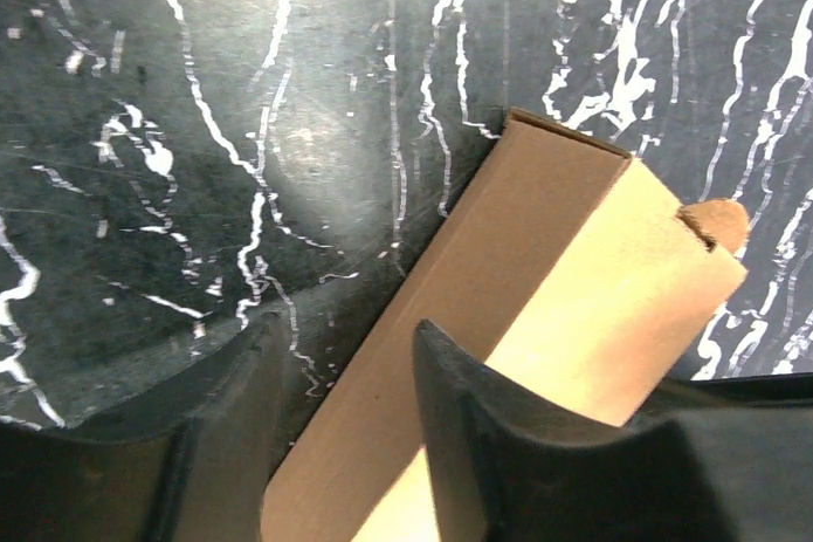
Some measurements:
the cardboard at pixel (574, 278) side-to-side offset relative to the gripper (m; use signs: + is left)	-0.063
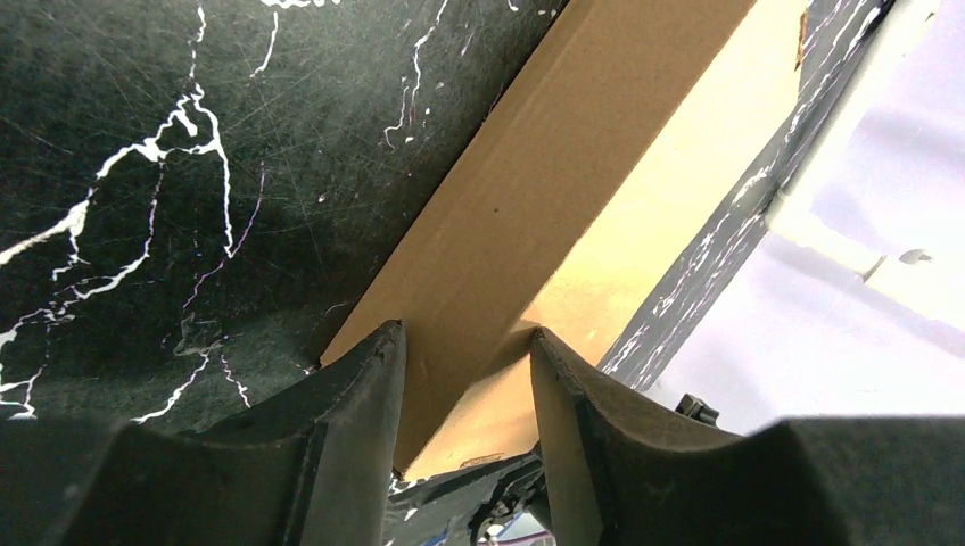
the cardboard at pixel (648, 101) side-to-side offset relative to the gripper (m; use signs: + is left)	-0.048
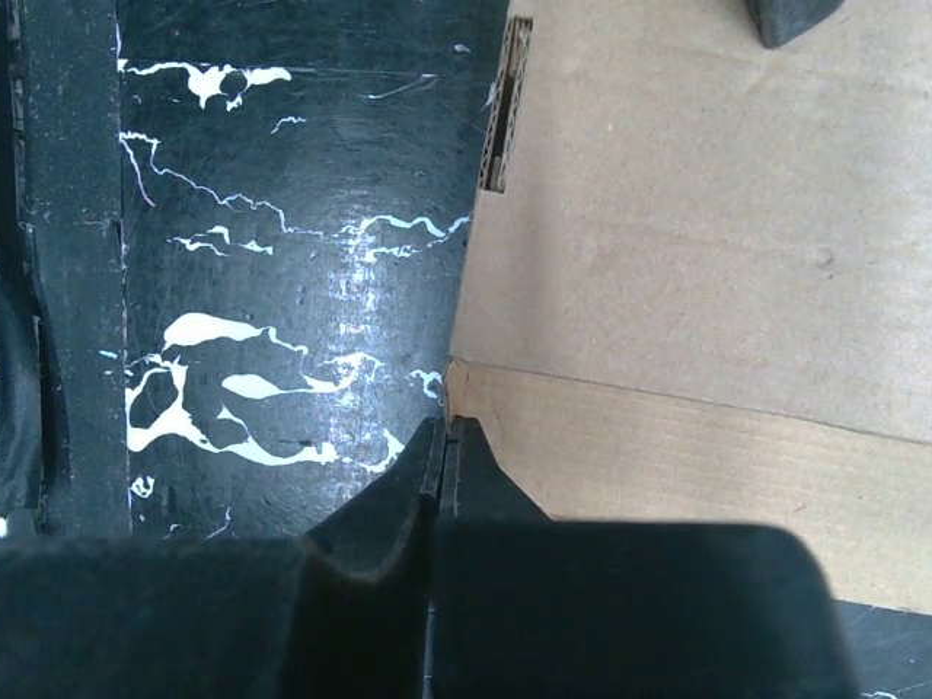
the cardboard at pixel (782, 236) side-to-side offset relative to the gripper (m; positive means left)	-0.060
